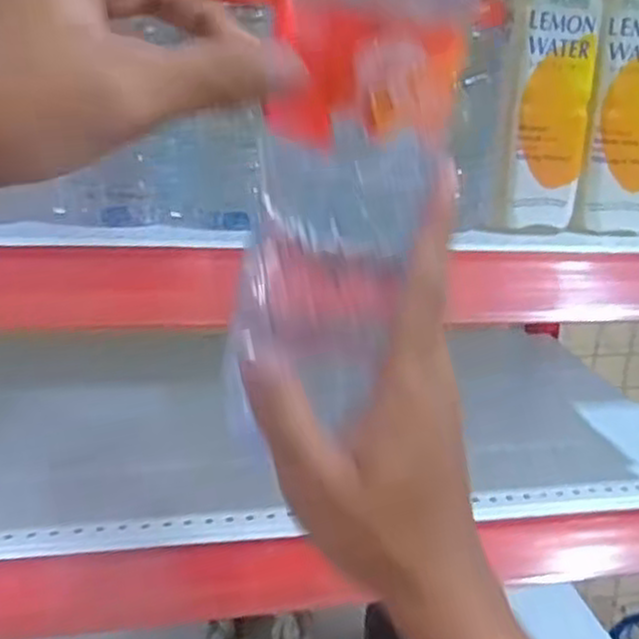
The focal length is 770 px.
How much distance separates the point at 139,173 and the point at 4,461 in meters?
0.213

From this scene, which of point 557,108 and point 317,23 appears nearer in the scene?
point 317,23

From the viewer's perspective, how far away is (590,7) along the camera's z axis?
448 mm

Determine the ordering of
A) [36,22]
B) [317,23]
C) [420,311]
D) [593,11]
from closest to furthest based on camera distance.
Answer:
[36,22], [317,23], [420,311], [593,11]

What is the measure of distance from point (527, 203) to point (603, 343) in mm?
570

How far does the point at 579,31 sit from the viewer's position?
1.464ft

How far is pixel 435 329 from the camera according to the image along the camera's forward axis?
275mm

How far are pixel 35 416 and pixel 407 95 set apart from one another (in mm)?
406

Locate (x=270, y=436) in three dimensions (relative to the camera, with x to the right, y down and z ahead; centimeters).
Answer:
(-1.6, 4.0, 26.9)

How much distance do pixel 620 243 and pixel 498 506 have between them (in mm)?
194

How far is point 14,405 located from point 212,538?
0.181 meters

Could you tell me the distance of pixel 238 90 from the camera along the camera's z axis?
8.93 inches

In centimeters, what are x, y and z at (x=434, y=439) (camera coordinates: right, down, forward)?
(4.2, 4.3, 27.8)

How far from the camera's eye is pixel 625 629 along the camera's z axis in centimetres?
106.9

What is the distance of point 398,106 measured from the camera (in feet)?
0.783

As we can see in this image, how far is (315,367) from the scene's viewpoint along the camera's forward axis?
27.0cm

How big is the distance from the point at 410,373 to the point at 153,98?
4.99 inches

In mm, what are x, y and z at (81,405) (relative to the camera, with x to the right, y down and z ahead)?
(-165, 59, 559)

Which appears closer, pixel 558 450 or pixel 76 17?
pixel 76 17

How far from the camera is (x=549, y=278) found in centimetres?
44.6

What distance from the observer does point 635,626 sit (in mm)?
1074

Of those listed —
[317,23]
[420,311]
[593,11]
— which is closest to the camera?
[317,23]

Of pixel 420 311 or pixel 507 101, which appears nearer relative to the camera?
pixel 420 311
